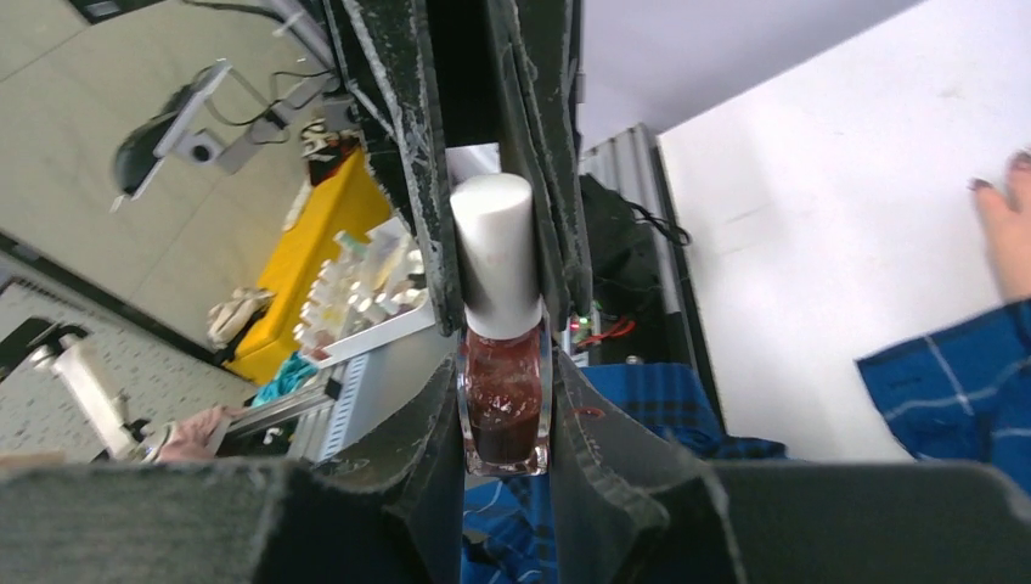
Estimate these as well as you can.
measured depth of the white cap at (491, 200): 10 cm
real length of the white cap at (491, 200): 3 cm
the blue plaid sleeve at (946, 382) z distance from camera: 32 cm
the nail polish bottle at (506, 337) observed depth: 11 cm
